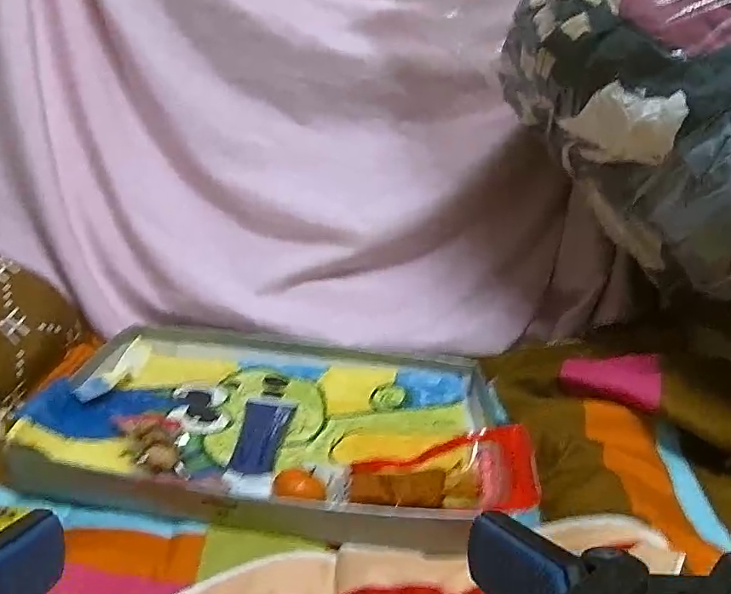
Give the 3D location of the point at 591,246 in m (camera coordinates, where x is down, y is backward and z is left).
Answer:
(-0.059, -0.673, -0.252)

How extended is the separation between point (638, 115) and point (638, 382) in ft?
0.683

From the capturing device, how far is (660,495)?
1.327 ft

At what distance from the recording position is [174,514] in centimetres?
38.0

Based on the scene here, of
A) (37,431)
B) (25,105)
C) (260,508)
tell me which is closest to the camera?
(260,508)

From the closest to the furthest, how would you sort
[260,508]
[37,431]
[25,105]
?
1. [260,508]
2. [37,431]
3. [25,105]

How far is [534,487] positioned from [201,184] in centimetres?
46.0

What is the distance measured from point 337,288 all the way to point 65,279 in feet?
0.939

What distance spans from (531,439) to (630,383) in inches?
3.99

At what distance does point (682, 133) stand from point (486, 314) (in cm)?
29.8

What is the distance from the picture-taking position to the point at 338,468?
0.452m

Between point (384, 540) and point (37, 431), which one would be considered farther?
point (37, 431)

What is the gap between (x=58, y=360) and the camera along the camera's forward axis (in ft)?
1.729

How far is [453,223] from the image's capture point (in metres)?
0.680

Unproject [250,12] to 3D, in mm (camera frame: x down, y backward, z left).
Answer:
(-319, -646, 116)

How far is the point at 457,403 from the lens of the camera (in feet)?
1.875

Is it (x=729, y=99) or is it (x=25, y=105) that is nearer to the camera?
(x=729, y=99)

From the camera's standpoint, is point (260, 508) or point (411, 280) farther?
point (411, 280)

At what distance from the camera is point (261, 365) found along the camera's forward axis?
60.4 cm

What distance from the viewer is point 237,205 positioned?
2.137 feet

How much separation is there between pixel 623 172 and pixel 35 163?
0.571 meters

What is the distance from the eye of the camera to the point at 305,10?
0.667 metres

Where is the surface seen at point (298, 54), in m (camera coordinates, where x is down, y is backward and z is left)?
(-0.267, -0.659, 0.066)
